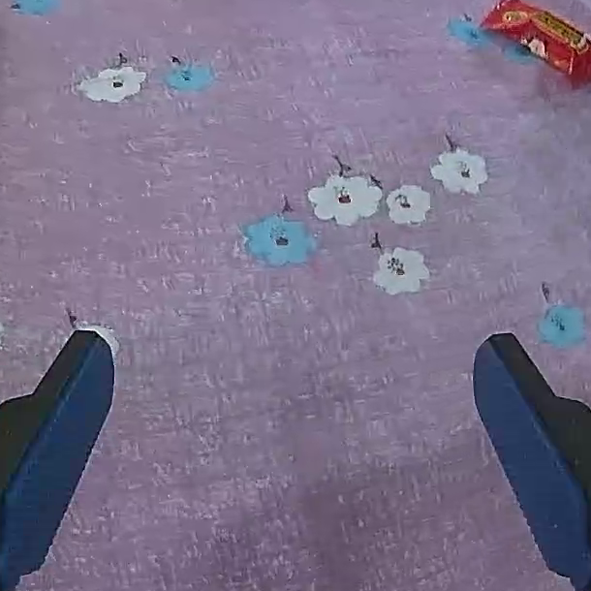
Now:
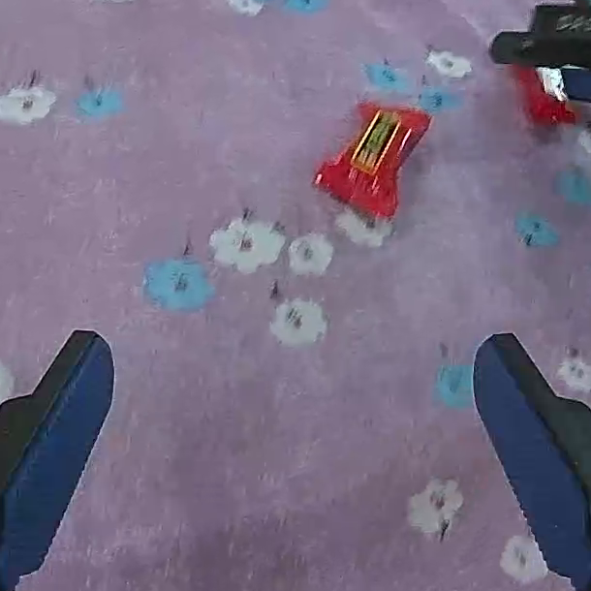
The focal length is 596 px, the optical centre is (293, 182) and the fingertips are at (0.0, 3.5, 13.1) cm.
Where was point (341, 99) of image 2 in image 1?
[426, 56]
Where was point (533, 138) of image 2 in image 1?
out of view
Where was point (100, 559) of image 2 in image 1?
[206, 513]
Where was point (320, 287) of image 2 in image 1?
[420, 236]
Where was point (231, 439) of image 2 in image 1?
[337, 389]
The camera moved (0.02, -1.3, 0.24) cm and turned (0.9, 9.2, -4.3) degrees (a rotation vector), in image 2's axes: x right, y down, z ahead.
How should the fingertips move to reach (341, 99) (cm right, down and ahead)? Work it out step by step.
Same point in image 1: (426, 56)
Lens distortion: too large to triangulate
Depth by eye: about 28.2 cm
Right of the camera = (x - centre x) * depth / focal length = (341 - 293) * 28.2 / 596 = 2.3 cm
Down from the camera = (y - centre y) * depth / focal length = (99 - 182) * 28.2 / 596 = -3.9 cm
Offset = (right, down, depth) - fingertips = (2.3, -3.9, 28.2) - (0.0, 3.5, 13.1) = (2.3, -7.4, 15.1) cm
Is that point where the fingertips would close? no
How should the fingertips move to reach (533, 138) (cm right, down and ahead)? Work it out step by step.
Same point in image 1: out of view, so can't triangulate
Depth by eye: about 30.6 cm
Right of the camera: about 13.1 cm
Down from the camera: about -2.4 cm
Offset = (right, down, depth) - fingertips = (13.1, -2.4, 30.6) - (0.0, 3.5, 13.1) = (13.1, -5.9, 17.5) cm
Is that point where the fingertips would close? no
